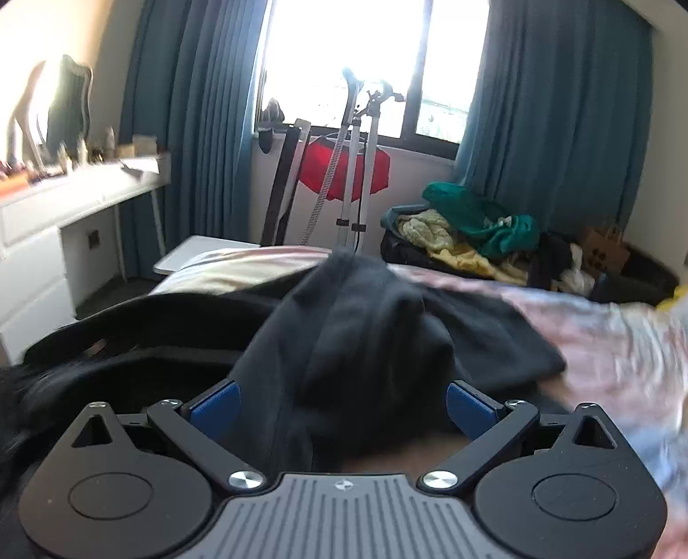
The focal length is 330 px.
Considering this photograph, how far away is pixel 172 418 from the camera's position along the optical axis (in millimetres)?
81

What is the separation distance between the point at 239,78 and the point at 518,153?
1494 mm

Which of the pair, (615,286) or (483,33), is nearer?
(615,286)

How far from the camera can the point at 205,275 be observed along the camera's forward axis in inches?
19.48

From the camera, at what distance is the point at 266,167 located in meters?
1.668

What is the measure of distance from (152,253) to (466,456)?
1.995 metres

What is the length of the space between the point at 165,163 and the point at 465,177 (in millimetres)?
1540

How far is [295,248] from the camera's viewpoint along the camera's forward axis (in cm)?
60.7

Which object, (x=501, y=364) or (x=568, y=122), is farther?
(x=568, y=122)

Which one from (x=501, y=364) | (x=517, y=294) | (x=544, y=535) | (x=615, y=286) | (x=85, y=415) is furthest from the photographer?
(x=615, y=286)

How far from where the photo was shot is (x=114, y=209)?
5.082ft

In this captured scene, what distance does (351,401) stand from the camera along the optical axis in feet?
0.851

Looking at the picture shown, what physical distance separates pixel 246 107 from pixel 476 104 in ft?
3.803

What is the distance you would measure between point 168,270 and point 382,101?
2.996ft

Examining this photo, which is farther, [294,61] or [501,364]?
[294,61]

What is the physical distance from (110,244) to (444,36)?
225.9 cm

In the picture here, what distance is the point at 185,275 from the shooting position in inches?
20.08

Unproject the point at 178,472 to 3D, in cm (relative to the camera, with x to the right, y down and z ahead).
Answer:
(-3.5, 4.0, 5.5)

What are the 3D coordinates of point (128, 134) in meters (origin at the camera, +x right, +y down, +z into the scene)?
(-1.214, -0.847, 1.459)

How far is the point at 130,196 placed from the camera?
3.966 feet

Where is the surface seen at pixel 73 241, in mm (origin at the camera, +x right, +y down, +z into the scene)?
(-1363, -222, 1261)

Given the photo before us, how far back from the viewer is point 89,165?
3.268 feet

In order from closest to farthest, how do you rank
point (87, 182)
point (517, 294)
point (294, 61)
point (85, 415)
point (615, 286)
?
point (85, 415) → point (517, 294) → point (87, 182) → point (615, 286) → point (294, 61)
